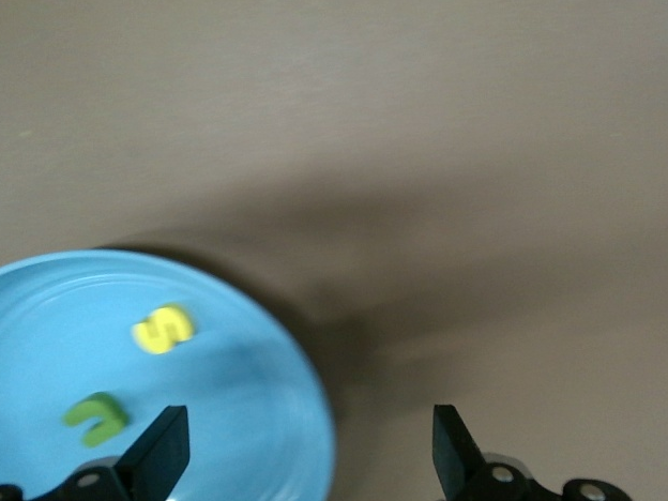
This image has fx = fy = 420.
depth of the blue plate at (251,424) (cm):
21.1
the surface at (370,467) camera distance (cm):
22.9
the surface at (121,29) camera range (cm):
17.4
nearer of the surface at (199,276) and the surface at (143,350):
surface at (199,276)
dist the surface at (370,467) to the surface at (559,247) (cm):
15.5
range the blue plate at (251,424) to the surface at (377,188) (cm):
13.5
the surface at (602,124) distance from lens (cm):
18.9
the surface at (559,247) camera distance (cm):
20.3
